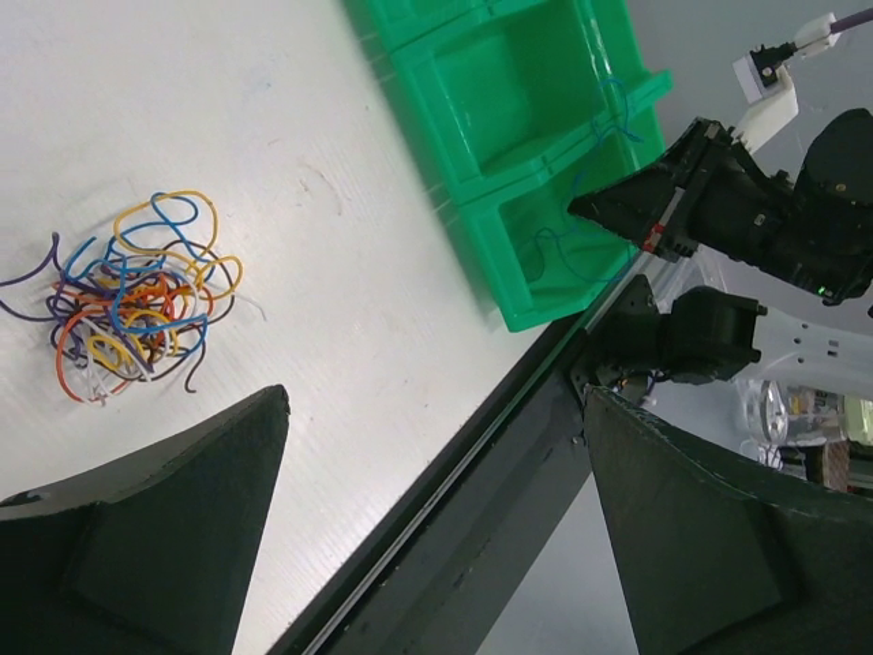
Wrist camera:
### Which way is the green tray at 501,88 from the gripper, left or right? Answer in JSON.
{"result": "right"}

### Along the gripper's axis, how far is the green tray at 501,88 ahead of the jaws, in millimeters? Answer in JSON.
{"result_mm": 411}

